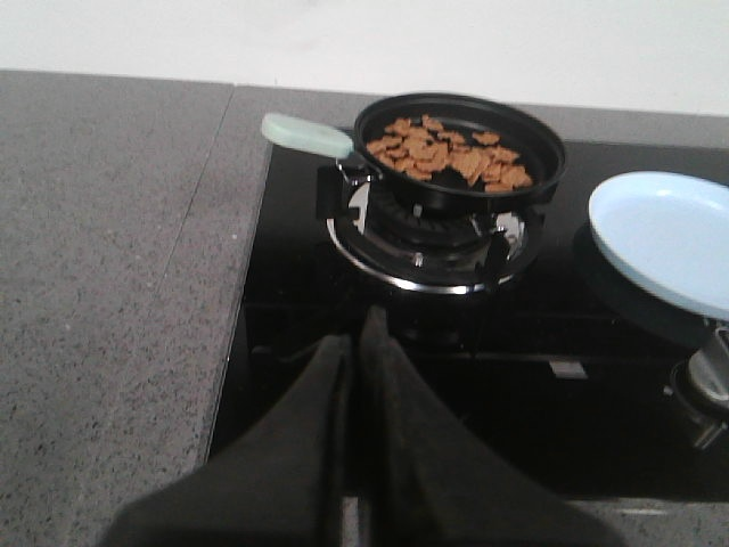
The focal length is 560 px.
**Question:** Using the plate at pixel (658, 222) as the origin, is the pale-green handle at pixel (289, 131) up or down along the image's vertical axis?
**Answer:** up

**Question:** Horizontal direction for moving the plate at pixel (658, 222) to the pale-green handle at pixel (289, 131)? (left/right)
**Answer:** left

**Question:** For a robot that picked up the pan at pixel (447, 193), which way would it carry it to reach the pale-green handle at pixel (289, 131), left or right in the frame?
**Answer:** left

